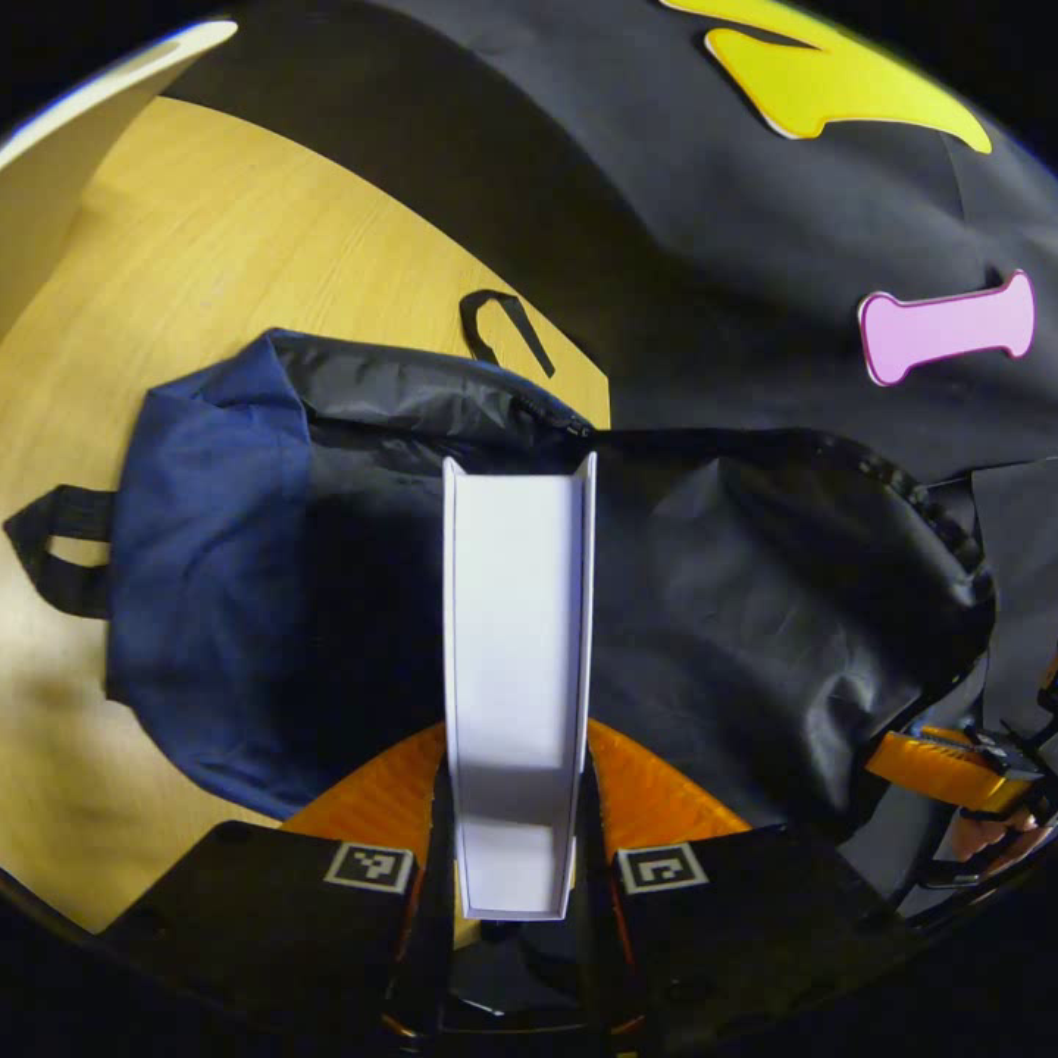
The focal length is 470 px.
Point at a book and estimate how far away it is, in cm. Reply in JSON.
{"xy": [517, 647], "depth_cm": 11.4}
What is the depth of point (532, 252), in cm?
40.4
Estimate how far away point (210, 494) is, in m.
0.19
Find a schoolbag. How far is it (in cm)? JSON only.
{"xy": [235, 572], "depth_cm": 20.3}
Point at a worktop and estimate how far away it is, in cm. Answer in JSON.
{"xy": [221, 250], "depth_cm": 20.0}
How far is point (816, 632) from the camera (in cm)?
15.2
